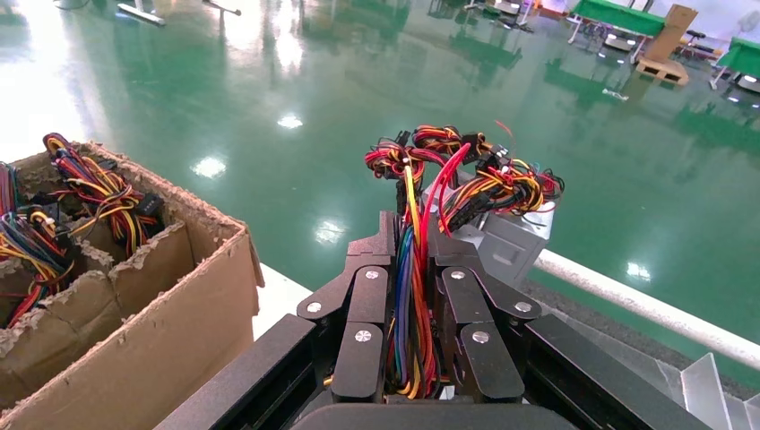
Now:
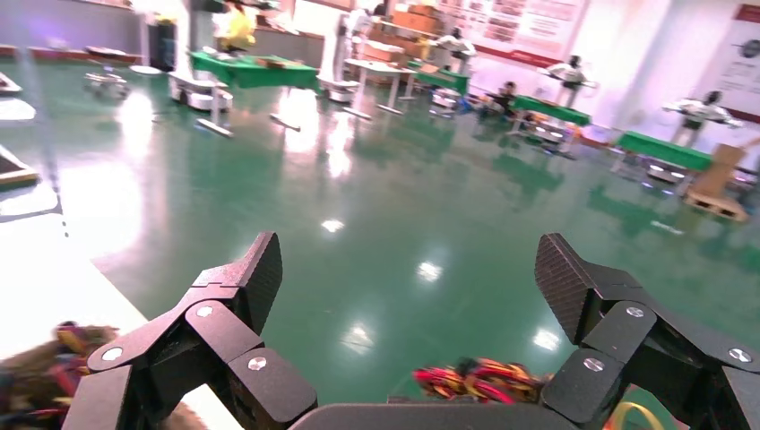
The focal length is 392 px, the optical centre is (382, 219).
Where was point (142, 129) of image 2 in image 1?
[52, 19]
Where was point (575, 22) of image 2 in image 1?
out of view
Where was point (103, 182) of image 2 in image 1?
[26, 81]
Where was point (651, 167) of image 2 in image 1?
[606, 36]
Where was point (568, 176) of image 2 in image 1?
[526, 51]
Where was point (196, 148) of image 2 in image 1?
[123, 38]
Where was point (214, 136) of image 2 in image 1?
[141, 24]
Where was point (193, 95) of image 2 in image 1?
out of view
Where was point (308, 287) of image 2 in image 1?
[272, 170]
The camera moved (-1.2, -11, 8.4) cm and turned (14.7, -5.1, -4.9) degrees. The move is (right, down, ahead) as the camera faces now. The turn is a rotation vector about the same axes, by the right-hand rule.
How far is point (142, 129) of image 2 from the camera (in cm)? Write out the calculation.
Match in image 1: (52, 19)
Lens distortion: small
Without the rotation = (52, 19) rotated by (-14.7, 5.1, 4.9) degrees = (145, 120)
Parallax in y = 120 − 129 = -9 px, too small to triangulate
Depth by eye ≈ 333.5 cm
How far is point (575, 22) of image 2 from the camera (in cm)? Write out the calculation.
Match in image 1: out of view, so can't triangulate
Depth by eye ≈ 600.7 cm
